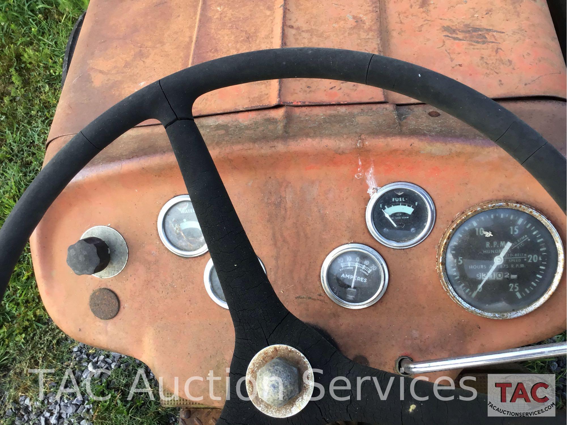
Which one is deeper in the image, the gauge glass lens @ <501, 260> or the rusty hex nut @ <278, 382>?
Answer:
the gauge glass lens
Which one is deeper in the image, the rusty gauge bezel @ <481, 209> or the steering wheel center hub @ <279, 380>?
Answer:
the rusty gauge bezel
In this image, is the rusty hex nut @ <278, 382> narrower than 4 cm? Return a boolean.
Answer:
true
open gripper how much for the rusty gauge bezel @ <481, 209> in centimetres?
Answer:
~10.3 cm
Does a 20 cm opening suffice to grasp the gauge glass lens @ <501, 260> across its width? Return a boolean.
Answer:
true
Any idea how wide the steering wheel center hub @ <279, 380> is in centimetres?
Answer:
~5.1 cm
